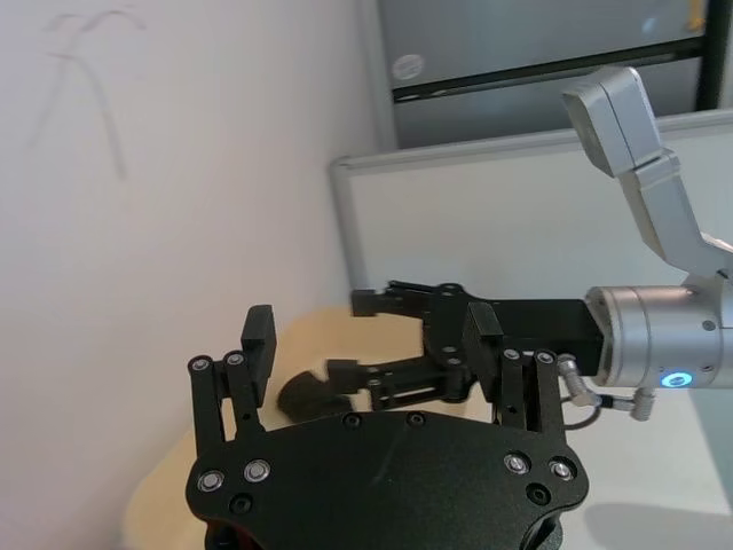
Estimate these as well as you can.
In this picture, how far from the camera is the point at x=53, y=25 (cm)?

Somewhere near 37.1 centimeters.

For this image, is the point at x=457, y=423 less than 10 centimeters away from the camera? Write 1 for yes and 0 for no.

0

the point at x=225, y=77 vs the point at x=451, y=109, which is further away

The point at x=451, y=109 is more distant.

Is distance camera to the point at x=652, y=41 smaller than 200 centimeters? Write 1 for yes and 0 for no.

1

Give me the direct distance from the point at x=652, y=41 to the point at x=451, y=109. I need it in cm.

It comes to 44.8 centimeters.

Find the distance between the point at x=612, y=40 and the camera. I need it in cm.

Maybe 98.8 centimeters.

